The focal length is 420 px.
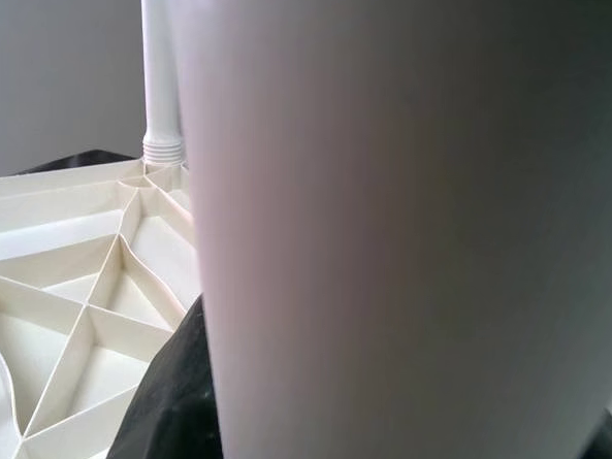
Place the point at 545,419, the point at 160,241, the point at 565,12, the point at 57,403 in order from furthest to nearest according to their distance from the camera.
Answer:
the point at 160,241 > the point at 57,403 > the point at 545,419 > the point at 565,12

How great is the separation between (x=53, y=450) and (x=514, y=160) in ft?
0.771

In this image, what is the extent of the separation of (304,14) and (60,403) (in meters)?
0.241

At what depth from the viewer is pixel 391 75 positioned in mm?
46

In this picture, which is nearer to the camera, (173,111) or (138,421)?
(138,421)

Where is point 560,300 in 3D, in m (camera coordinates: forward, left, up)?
(0.054, -0.033, -0.009)

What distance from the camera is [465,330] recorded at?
2.15 inches

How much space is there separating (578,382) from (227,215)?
58mm

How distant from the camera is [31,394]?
21.8cm

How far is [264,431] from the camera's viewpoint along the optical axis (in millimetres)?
64

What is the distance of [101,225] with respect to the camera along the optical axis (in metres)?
0.372

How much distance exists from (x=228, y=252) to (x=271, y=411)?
0.025 metres

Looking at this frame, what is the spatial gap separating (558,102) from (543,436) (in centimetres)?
5.1

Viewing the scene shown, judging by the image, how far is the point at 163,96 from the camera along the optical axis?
43.3 cm

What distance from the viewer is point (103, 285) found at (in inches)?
11.43

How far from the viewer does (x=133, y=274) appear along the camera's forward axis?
12.32 inches

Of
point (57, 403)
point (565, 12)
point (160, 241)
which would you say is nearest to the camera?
point (565, 12)

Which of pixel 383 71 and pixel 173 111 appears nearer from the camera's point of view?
pixel 383 71

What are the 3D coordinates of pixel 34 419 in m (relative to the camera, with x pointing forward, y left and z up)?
(0.197, 0.130, -0.091)

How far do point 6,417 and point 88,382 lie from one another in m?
0.038

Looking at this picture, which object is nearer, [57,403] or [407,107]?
[407,107]

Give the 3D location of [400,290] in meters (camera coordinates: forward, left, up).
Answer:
(0.053, -0.012, -0.008)

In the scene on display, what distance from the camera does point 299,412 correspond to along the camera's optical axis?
61 mm
